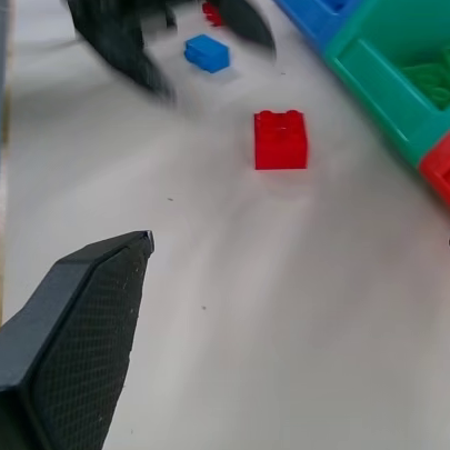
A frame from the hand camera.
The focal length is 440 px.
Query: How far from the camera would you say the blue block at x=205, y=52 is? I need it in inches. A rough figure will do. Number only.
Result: 13
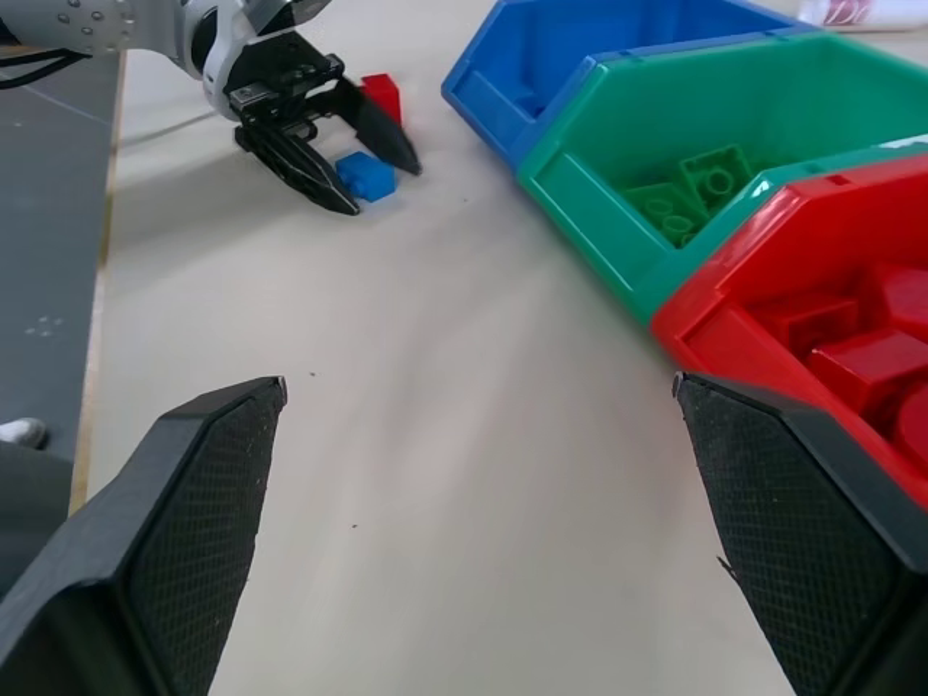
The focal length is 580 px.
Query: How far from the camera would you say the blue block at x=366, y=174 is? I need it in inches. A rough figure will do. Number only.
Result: 13
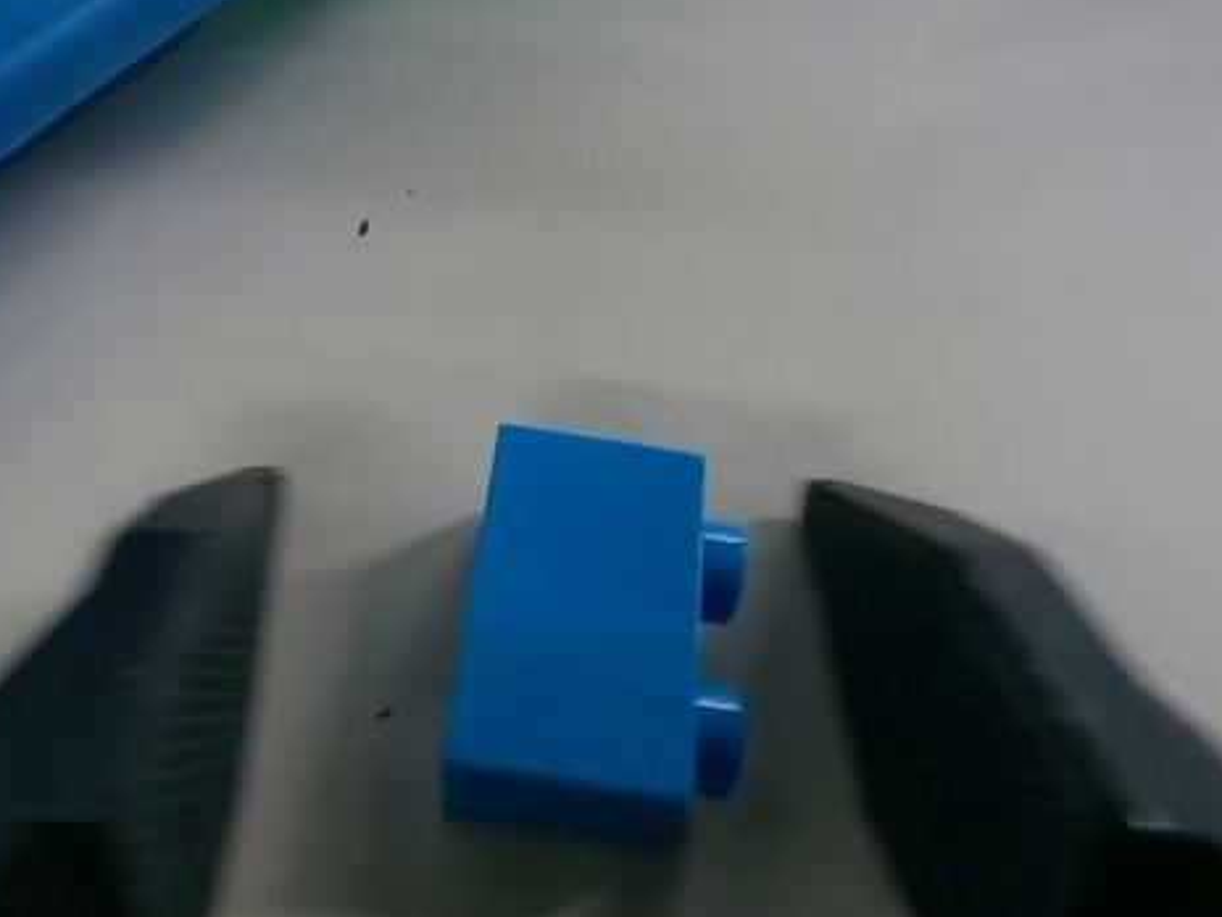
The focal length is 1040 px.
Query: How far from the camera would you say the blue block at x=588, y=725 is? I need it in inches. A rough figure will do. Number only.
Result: 3
